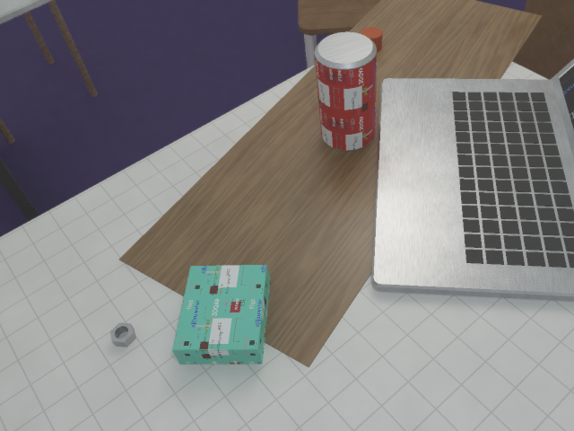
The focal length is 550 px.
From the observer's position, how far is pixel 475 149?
61.6 centimetres

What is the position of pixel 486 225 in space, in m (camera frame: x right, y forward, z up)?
(0.200, 0.545, -0.010)

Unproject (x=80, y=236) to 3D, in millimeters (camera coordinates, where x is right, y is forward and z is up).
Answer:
(-224, 615, -23)

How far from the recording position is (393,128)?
2.147 feet

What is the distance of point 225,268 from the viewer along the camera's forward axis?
0.53 metres

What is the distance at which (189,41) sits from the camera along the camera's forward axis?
2612mm

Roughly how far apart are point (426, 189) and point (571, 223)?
148mm

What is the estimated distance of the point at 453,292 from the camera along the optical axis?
508 millimetres

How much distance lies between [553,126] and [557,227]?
156 mm

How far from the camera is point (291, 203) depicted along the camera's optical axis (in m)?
0.61

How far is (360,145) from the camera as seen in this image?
0.65 m

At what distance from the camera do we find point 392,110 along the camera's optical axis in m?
0.68

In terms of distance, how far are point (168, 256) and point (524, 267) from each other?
35.4 centimetres

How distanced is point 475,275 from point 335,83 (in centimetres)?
24.2

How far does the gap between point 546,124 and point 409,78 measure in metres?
0.18

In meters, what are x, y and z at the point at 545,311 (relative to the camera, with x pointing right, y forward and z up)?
(0.236, 0.493, -0.087)

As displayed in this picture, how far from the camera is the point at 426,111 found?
668 mm

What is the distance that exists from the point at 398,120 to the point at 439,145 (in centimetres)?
6.3
